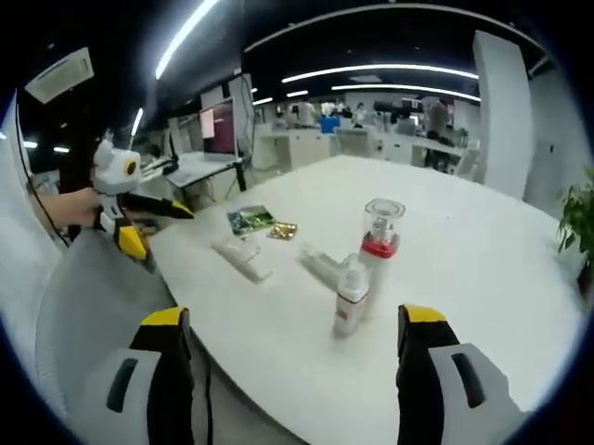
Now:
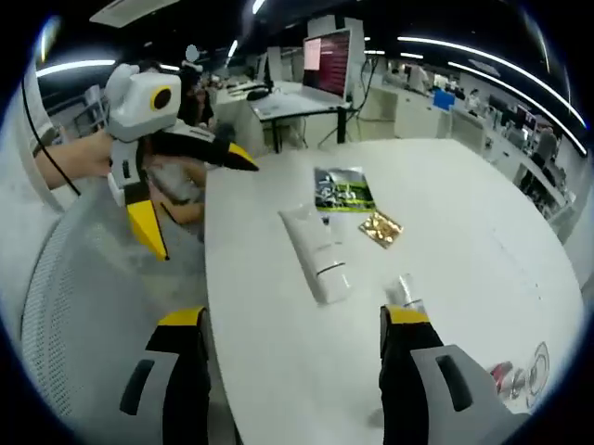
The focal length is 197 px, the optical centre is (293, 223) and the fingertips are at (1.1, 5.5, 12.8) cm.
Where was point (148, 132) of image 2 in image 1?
[123, 190]
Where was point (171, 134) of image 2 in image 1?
[134, 195]
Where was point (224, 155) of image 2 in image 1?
[170, 209]
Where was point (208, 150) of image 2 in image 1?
[159, 207]
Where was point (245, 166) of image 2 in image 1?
[186, 216]
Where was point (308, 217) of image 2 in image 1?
[231, 241]
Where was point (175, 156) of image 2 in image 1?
[138, 211]
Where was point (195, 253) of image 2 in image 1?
[159, 282]
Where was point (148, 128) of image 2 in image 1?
[124, 187]
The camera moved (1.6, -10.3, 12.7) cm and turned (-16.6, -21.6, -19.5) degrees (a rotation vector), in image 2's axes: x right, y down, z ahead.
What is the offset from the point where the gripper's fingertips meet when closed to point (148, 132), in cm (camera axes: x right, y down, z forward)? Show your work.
Match in image 1: (123, 190)
Lens distortion: too large to triangulate
Estimated depth ≈ 14.9 cm
Right of the camera ≈ -15.2 cm
Down from the camera ≈ -9.6 cm
From the fingertips = (right, down, depth) − fingertips = (-15.2, -9.6, 14.9) − (1.1, 5.5, 12.8) = (-16.3, -15.1, 2.1) cm
If I closed now, would that point be between the fingertips? no
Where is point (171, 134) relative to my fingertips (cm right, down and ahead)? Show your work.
Match in image 1: (134, 195)
Lens distortion: too large to triangulate
Estimated depth ≈ 17.7 cm
Right of the camera ≈ -14.0 cm
Down from the camera ≈ -10.2 cm
From the fingertips = (right, down, depth) − fingertips = (-14.0, -10.2, 17.7) − (1.1, 5.5, 12.8) = (-15.1, -15.7, 4.9) cm
If I closed now, would that point be between the fingertips? no
